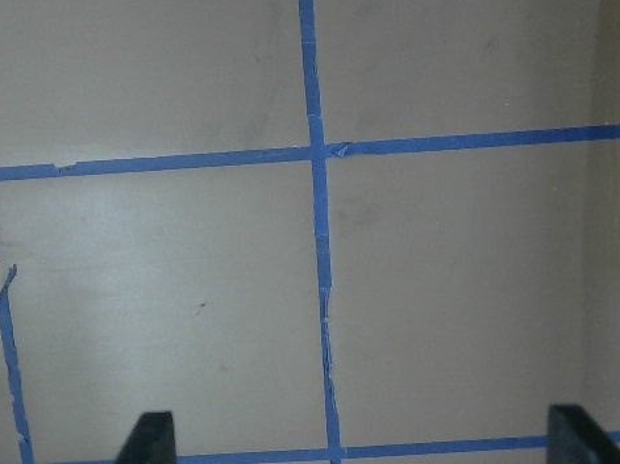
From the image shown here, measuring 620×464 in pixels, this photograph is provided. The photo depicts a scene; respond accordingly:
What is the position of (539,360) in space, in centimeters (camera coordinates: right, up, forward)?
(17.6, -9.9, 47.3)

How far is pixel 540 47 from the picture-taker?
41.8cm

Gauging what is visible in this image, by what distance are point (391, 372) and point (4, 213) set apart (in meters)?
0.31

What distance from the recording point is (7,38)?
16.53 inches

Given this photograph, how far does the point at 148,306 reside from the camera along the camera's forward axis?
1.528 ft

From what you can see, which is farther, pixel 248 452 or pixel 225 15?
pixel 248 452

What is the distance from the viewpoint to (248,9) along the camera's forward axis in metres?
0.41

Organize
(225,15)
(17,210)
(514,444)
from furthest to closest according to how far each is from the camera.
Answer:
1. (514,444)
2. (17,210)
3. (225,15)

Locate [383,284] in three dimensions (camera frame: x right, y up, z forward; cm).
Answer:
(5.5, -3.9, 46.0)

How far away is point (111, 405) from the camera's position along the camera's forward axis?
485 millimetres

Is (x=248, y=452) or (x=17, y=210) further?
(x=248, y=452)

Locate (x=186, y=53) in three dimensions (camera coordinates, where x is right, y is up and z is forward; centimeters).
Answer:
(-8.6, 12.5, 42.1)

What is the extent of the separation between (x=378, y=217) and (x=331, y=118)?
0.08 m

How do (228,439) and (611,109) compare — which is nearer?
(611,109)

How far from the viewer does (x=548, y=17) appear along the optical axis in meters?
0.41

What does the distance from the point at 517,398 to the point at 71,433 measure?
0.35 meters

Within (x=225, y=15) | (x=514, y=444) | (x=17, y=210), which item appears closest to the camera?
(x=225, y=15)

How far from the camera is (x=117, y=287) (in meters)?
0.46

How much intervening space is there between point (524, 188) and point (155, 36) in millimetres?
283

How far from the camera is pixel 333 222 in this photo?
44.9 cm

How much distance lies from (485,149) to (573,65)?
0.272 feet

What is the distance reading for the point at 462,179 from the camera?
0.44 meters

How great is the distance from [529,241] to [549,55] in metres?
0.13
